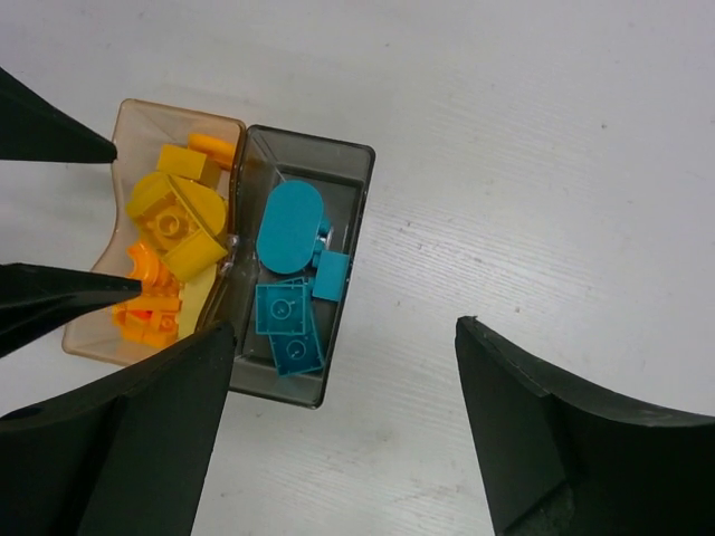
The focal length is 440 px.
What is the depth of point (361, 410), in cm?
31.9
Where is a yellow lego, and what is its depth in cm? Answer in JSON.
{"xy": [190, 164], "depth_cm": 29.7}
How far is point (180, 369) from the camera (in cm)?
10.5
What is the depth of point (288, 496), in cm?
31.7
